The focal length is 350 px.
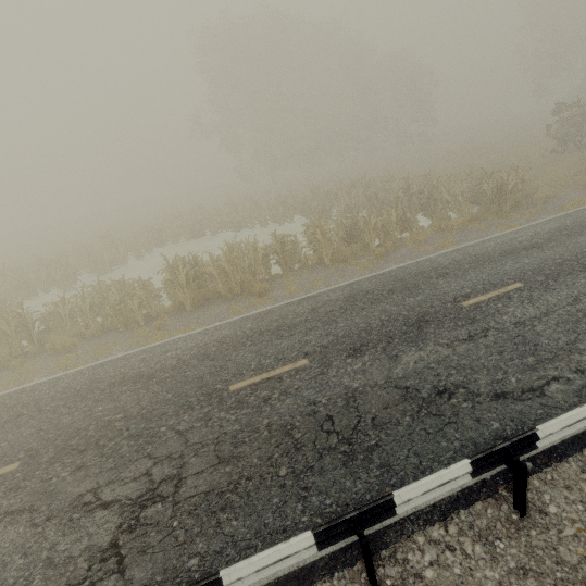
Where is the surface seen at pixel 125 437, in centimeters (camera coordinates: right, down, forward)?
(-321, 276, 697)

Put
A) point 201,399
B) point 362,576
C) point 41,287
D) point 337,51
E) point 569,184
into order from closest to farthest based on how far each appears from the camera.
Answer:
point 362,576 < point 201,399 < point 569,184 < point 41,287 < point 337,51

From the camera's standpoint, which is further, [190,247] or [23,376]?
[190,247]

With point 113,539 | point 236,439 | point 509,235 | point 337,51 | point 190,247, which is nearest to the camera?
point 113,539

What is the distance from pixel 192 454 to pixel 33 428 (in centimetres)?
432

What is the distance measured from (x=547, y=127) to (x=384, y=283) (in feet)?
74.1

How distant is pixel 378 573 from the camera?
4184 mm

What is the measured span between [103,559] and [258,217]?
2088 centimetres

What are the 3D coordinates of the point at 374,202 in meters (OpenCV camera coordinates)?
(4.73, -5.25, 19.71)

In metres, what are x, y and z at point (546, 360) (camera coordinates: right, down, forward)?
(4.62, 1.22, 6.25)

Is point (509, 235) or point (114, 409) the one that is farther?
point (509, 235)

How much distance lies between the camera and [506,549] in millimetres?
4103

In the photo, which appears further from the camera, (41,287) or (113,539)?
(41,287)

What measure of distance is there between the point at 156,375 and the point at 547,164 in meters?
23.9

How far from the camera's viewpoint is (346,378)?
7.01 m

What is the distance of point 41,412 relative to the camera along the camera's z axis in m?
8.49

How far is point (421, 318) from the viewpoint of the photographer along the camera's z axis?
8341 millimetres

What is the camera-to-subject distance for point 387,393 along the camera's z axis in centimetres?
642

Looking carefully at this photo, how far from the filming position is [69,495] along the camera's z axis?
6043 mm
